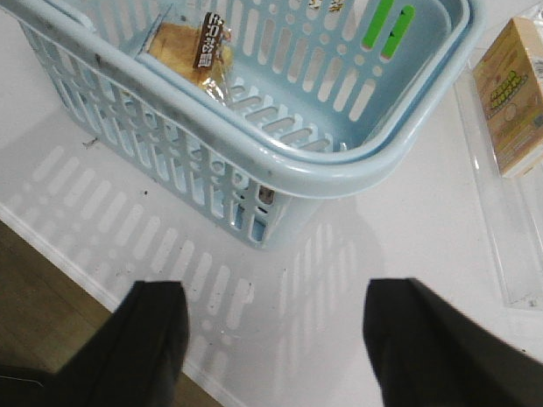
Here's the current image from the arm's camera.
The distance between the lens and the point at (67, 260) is 35.3 centimeters.
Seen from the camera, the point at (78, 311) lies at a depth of 106.9 centimeters.
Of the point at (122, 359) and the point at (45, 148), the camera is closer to the point at (122, 359).
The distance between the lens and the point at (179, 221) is 38.4 centimeters.
